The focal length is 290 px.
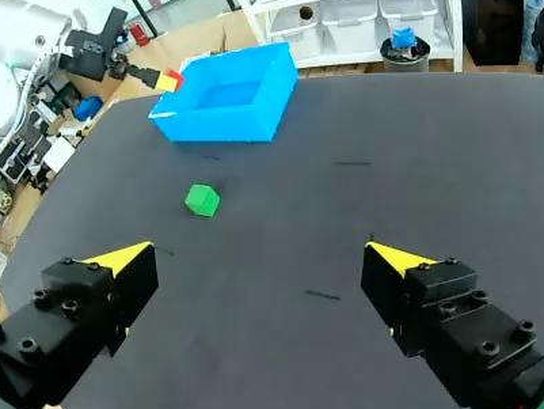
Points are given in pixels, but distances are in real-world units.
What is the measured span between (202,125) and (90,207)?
12.05 inches

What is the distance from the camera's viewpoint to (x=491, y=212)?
23.2 cm

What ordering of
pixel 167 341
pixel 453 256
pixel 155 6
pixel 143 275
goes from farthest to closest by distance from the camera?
pixel 155 6, pixel 167 341, pixel 453 256, pixel 143 275

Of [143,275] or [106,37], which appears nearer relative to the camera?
[143,275]

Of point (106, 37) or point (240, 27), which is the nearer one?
point (106, 37)

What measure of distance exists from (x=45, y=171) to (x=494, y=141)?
3591 mm

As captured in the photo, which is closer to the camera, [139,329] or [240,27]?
[139,329]

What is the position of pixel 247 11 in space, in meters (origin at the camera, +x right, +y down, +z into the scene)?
(-0.137, -1.041, 1.307)

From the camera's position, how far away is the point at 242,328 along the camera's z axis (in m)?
0.281

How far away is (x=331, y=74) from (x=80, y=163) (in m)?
1.398

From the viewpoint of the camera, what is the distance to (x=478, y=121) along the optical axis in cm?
28.6

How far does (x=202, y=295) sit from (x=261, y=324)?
0.266 feet

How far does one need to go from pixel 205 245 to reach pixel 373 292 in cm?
28.0

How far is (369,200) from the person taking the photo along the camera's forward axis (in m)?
0.302

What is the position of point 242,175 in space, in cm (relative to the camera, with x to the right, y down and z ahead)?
(-4.1, -3.9, 39.5)

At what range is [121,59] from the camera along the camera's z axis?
1.064ft

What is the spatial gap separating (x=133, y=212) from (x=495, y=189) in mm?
511

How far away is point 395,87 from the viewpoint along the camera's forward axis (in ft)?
1.223

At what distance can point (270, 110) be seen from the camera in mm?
392

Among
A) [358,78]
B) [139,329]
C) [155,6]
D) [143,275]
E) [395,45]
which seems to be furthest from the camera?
[155,6]

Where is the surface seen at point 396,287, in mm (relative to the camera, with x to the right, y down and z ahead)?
(40, 29, 85)

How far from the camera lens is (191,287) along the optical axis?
0.329 meters

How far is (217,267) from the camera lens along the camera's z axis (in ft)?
1.091
